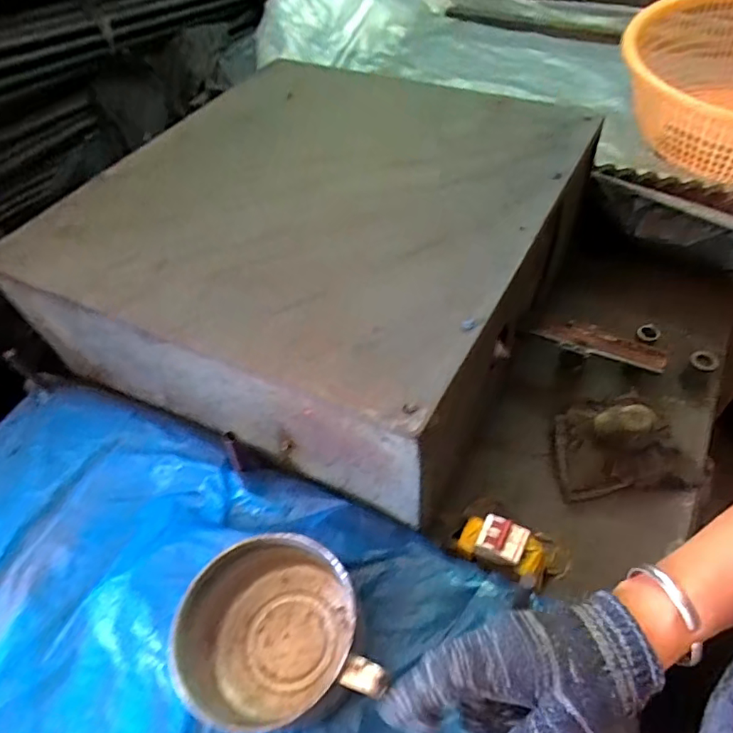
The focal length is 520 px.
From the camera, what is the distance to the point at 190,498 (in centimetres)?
54.6

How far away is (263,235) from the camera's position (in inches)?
22.88

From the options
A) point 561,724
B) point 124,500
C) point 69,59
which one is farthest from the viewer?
point 69,59

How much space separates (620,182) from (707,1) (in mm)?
380

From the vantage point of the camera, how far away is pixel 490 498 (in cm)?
58.0

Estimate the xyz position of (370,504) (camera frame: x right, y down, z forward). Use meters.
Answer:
(0.005, 0.144, 0.526)

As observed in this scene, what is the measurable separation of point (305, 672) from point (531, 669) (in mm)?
231

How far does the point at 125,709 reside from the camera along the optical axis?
17.21 inches

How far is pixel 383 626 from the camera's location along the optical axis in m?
0.449

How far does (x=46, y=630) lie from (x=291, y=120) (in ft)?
2.162

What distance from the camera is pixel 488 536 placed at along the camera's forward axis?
19.35 inches

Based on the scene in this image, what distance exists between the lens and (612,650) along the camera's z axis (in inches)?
10.45

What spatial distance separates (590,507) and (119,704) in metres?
0.506

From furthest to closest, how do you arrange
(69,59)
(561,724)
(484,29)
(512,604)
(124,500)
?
(484,29), (69,59), (124,500), (512,604), (561,724)

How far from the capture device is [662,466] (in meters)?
0.560

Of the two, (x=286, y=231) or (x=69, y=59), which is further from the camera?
(x=69, y=59)

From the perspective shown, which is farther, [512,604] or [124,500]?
[124,500]

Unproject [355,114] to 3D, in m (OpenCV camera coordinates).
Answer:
(-0.013, -0.344, 0.745)

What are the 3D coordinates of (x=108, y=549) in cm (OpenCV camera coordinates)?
(-25.9, 18.7, 52.8)

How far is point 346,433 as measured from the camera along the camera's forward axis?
1.464 ft

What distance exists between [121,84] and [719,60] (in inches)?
41.72

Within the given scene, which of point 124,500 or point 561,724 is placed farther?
point 124,500

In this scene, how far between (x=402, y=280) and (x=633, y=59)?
69.1 cm
